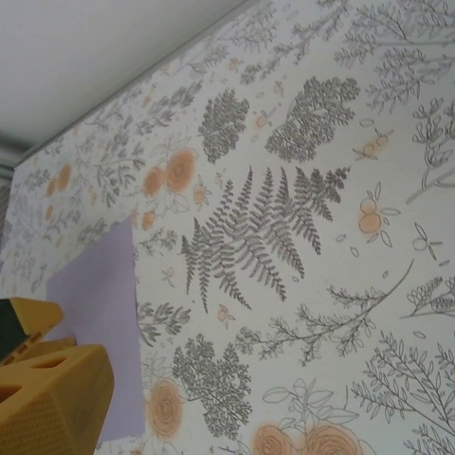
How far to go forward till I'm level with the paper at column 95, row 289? It's 9.8 inches.
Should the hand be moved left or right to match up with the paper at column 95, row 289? Pretty sure it's left.
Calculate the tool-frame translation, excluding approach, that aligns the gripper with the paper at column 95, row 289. The gripper should go 7.7 inches left and 6.2 inches down.
